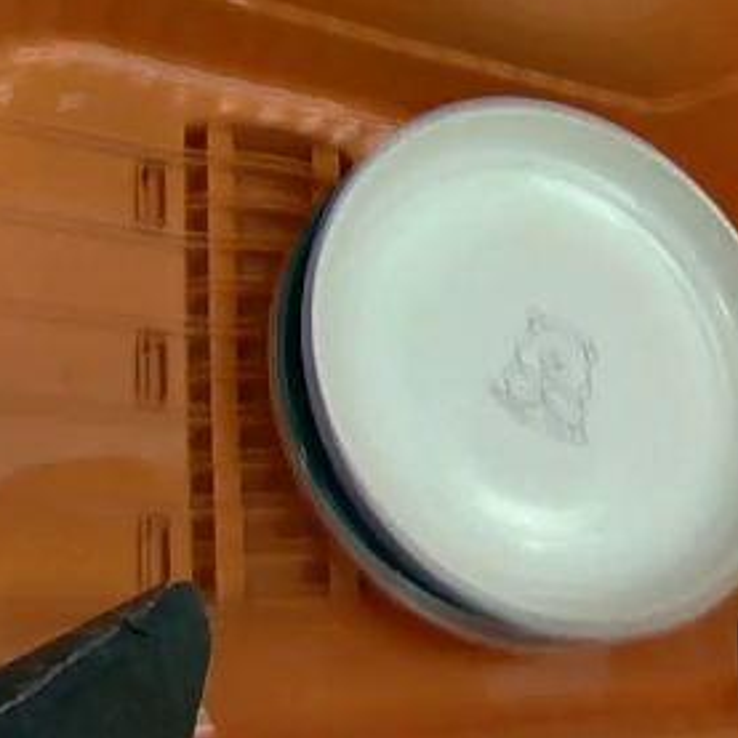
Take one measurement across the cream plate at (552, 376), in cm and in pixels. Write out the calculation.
True span ≈ 19.3 cm
Opposite edges: (424, 121), (675, 624)
Apparent span = √((675 - 424)² + (624 - 121)²) = 562 px
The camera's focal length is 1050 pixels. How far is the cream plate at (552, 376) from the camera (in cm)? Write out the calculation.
Depth = focal length × true span / apparent span = 1050 × 19.3 / 562 = 36.1 cm
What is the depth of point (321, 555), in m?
0.369
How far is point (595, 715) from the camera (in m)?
0.407
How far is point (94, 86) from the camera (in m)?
0.359
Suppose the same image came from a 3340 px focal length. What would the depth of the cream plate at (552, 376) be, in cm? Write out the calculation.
Depth = focal length × true span / apparent span = 3340 × 19.3 / 562 = 114.7 cm
